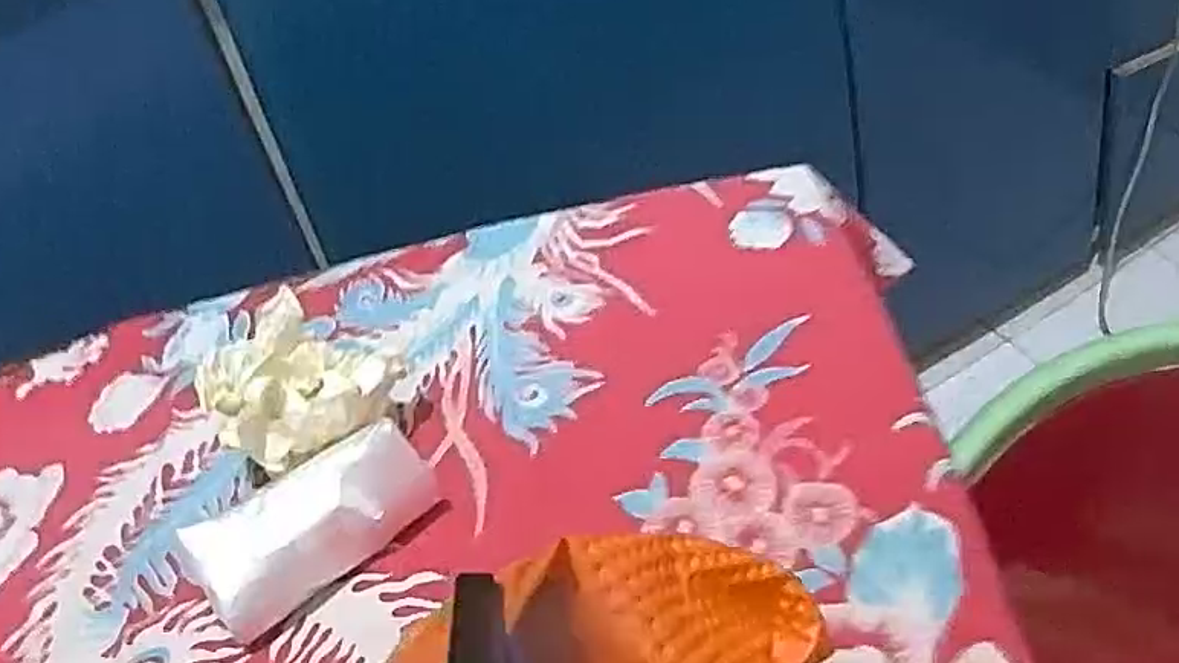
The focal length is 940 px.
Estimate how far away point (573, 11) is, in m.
0.627
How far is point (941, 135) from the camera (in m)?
0.804
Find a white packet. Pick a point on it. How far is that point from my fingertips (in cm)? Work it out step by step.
Where the fingertips would meet: pixel (509, 622), depth ≈ 12.9 cm
White packet: pixel (335, 510), depth ≈ 25.3 cm
Forward = object depth - fingertip depth = 25.3 - 12.9 = 12.4 cm
Right of the fingertips ≈ -4.7 cm
Down from the fingertips ≈ 0.4 cm
Distance = sqrt(forward^2 + right^2 + down^2) = sqrt(12.4^2 + (-4.7)^2 + 0.4^2) = 13.3 cm
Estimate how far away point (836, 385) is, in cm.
26.4
